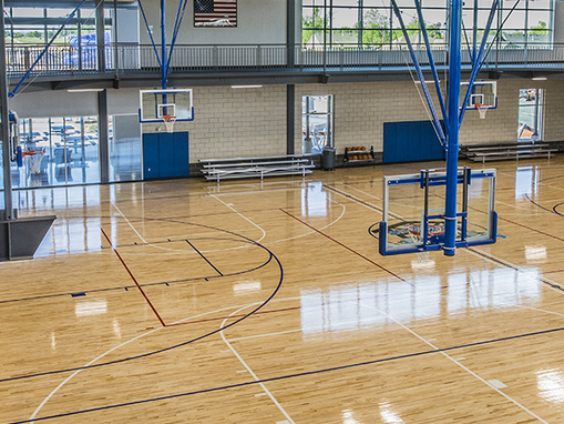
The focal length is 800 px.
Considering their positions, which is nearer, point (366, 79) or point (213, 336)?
point (213, 336)

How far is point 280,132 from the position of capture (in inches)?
1222

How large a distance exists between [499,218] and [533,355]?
10502mm

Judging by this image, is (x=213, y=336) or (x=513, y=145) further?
(x=513, y=145)

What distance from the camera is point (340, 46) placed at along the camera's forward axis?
1264 inches

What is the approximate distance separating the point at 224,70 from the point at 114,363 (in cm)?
1807

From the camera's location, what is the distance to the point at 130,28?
2920cm

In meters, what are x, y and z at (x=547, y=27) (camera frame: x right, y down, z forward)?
(11.59, -8.04, 34.78)

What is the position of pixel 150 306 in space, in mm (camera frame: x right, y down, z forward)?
(-2570, 1846, 15671)

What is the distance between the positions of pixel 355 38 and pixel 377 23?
3.62 feet

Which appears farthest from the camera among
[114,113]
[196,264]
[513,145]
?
[513,145]

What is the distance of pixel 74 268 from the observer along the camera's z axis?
18.3 m

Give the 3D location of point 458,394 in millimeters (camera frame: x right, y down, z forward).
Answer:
(2602, 2690, 11850)

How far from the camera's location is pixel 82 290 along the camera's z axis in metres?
16.7

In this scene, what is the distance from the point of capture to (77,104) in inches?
1109

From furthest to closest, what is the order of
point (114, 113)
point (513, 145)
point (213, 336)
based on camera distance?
point (513, 145), point (114, 113), point (213, 336)

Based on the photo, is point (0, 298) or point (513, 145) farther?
point (513, 145)

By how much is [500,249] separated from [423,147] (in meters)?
14.0

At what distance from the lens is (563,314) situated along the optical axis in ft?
49.6

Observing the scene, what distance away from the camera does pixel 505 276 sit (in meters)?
17.6

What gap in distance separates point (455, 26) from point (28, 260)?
11.1 metres

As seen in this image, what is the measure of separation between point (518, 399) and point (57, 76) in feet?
63.6

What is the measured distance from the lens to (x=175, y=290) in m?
16.7
